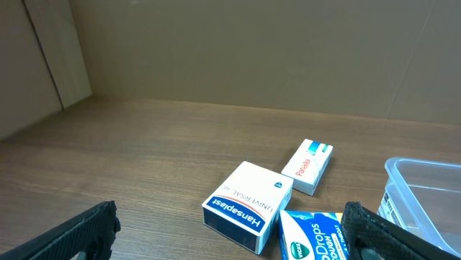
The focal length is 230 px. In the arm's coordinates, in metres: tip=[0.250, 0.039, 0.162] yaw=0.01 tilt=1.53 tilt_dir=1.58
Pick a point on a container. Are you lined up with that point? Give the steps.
Container: pixel (420, 206)
Where the gripper would land, going straight down: below the picture
Offset right in the picture ~ 0.160 m
Offset up in the picture ~ 0.073 m
Picture right, in the arm's axes = (cos(yaw), sin(yaw)) = (cos(0.01), sin(0.01)) = (1.000, 0.010)
Picture up, in the arm's axes = (-sin(yaw), cos(yaw)) = (-0.010, 1.000)
Move = offset right * picture right + offset up * picture up = 0.160 * (1.000, 0.010) + 0.073 * (-0.010, 1.000) = (0.159, 0.075) m
New position = tip + move = (0.250, 0.039) + (0.159, 0.075) = (0.409, 0.114) m
Distance to move = sqrt(0.159**2 + 0.075**2) = 0.176 m
Lined up (within 0.02 m)? 0.176 >= 0.02, so no
